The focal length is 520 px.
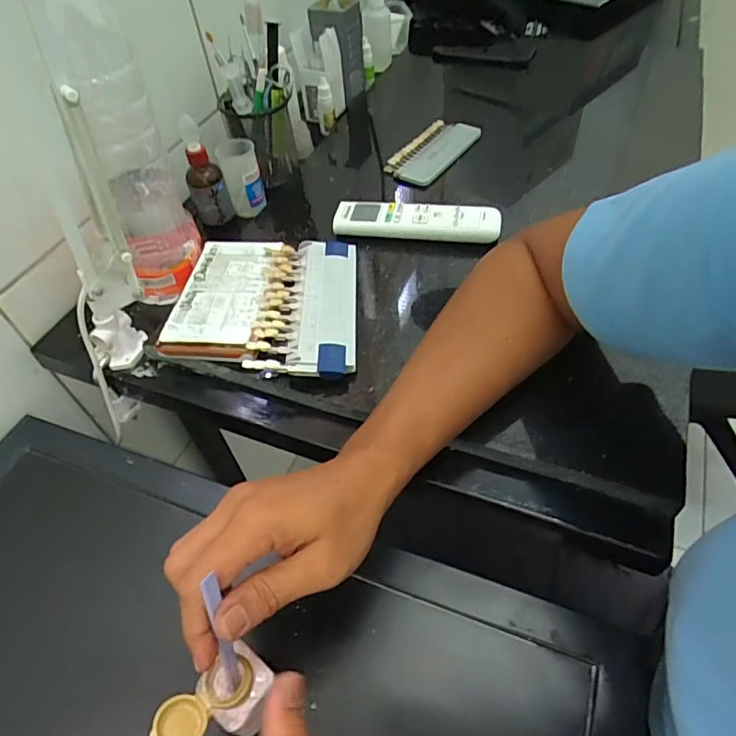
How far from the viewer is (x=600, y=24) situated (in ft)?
3.43

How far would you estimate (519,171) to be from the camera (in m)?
1.40

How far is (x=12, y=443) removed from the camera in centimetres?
51.6

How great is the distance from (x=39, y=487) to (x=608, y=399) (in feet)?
1.71

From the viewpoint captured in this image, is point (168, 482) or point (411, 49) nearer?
point (168, 482)

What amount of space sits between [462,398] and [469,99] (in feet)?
3.58

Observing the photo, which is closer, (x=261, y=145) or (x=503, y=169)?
(x=261, y=145)

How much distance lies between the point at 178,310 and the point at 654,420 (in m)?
0.43

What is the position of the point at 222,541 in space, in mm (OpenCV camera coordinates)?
(-81, 96, 290)

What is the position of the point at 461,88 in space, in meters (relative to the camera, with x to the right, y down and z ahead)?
(0.213, -0.635, 1.184)

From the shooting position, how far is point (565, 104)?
122.8 centimetres

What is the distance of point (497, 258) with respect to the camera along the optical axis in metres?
0.42

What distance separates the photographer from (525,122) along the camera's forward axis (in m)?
1.20

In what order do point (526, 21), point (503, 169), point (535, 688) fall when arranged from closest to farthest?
point (535, 688)
point (526, 21)
point (503, 169)

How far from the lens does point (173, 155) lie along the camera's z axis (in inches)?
23.01

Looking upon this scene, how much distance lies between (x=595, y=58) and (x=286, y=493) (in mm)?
1218

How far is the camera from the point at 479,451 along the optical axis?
0.41 meters

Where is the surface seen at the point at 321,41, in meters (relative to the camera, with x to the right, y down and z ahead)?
(-0.068, -0.479, 0.765)

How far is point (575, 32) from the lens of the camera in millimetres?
1008

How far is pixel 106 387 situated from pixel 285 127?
39.6 centimetres

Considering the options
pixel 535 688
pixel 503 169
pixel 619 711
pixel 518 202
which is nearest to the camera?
pixel 619 711

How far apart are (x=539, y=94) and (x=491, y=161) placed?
7.06 inches

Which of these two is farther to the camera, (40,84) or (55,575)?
(55,575)
